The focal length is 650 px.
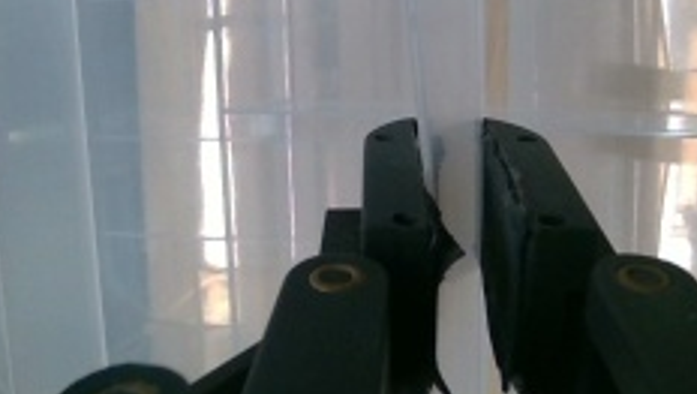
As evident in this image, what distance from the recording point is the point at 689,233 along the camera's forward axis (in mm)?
254

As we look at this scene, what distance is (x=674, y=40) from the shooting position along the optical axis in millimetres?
242

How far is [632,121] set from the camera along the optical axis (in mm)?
257

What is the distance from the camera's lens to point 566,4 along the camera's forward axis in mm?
262

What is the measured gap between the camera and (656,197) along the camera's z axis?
25.8 centimetres

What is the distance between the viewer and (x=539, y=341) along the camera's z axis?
7.9 centimetres

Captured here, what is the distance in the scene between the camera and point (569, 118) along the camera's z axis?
0.884ft

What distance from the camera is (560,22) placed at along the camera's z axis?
0.265m

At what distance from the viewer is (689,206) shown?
25.1 centimetres

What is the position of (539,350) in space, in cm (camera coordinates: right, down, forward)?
(2.3, 1.8, 7.9)
